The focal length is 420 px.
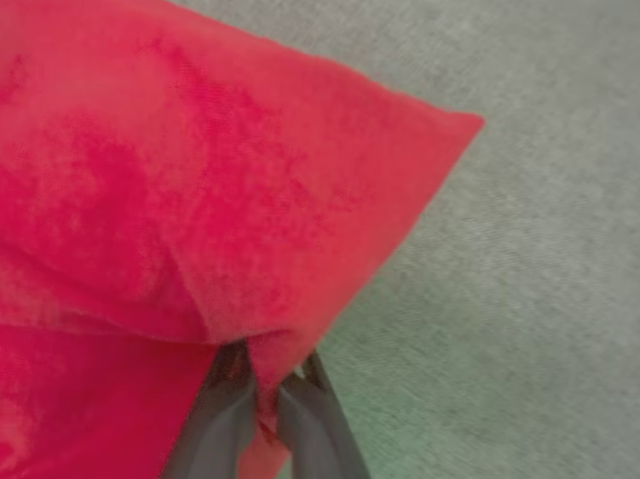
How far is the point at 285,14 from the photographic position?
0.143m

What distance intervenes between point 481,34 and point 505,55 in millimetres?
11

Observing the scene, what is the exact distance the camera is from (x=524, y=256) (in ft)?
0.459

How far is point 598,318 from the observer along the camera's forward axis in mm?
140

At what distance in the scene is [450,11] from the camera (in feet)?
0.502

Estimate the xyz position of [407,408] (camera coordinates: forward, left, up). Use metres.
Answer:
(0.127, -0.026, -0.051)

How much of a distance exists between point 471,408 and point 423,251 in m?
0.050

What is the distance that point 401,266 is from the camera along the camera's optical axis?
13.3cm

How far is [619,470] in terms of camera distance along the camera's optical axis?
133 mm

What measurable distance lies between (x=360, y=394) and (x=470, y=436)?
3.6 centimetres

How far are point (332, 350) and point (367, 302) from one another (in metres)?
0.018

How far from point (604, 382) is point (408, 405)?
0.062 m

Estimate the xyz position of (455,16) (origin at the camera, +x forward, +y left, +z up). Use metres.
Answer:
(0.153, -0.044, 0.073)

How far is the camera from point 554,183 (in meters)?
0.146

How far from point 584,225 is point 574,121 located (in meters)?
0.035

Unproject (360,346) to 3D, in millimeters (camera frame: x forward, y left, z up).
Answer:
(128, -12, -33)

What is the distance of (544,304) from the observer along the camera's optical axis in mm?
138

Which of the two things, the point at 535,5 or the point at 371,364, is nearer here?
the point at 371,364

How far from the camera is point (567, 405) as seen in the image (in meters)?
0.134
